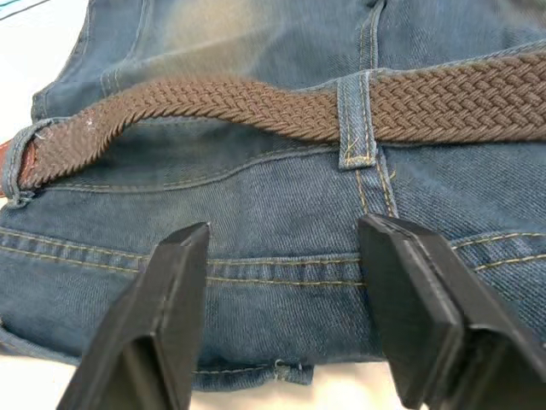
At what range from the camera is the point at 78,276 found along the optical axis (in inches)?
5.45

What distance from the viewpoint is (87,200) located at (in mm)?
157

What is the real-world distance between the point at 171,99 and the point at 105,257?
0.074 m

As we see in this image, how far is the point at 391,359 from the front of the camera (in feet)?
0.241

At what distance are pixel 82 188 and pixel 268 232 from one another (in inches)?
4.08

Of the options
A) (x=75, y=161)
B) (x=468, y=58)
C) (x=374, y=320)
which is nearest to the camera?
(x=374, y=320)

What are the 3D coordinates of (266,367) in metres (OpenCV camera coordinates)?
(0.001, 0.054, 0.107)

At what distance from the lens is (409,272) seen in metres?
0.066

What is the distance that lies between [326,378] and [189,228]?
0.068 metres

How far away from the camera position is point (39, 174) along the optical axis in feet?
0.539

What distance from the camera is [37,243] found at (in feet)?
0.498

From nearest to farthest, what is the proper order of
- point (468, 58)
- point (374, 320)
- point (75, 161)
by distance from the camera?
point (374, 320)
point (468, 58)
point (75, 161)

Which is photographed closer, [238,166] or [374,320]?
[374,320]

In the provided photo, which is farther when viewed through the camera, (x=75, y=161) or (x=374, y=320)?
(x=75, y=161)

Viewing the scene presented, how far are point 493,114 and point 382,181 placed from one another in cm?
4.3

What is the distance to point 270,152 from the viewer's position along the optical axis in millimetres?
131

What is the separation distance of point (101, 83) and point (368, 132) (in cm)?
19.1

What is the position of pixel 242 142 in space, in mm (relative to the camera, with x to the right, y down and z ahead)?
(-9, -26, 141)

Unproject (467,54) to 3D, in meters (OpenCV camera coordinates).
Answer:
(0.080, -0.058, 0.124)

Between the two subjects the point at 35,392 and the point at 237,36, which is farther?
the point at 237,36

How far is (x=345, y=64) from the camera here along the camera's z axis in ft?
0.477

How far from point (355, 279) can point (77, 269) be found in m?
0.117

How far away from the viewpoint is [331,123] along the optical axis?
0.396 feet
